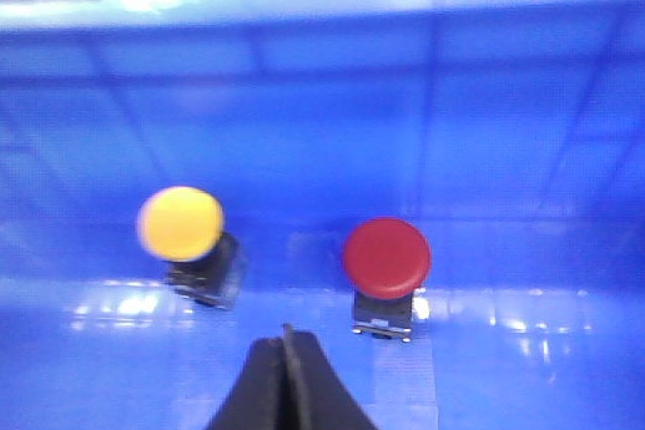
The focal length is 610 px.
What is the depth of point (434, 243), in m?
0.356
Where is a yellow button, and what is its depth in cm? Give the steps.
Pixel: (181, 219)
Edges: (137, 223), (222, 223)
Span in the image = 222 - 137 = 85 px
True span ~ 4.2 cm
Depth = focal length * true span / span in the image = 610 * 4.2 / 85 = 30.1 cm
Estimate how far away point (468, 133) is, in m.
0.290
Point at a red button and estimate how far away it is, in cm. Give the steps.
Pixel: (386, 253)
Edges: (343, 258), (431, 258)
Span in the image = 431 - 343 = 88 px
True span ~ 3.8 cm
Depth = focal length * true span / span in the image = 610 * 3.8 / 88 = 26.3 cm
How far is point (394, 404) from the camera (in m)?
0.319
